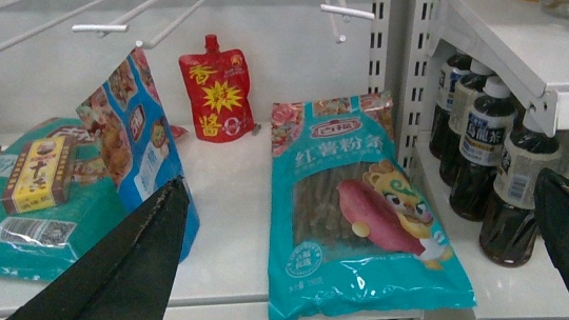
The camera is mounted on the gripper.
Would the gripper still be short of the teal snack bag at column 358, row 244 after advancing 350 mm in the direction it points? nope
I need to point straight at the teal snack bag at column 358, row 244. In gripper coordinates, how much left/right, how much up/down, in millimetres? 34 to the right, 282 down
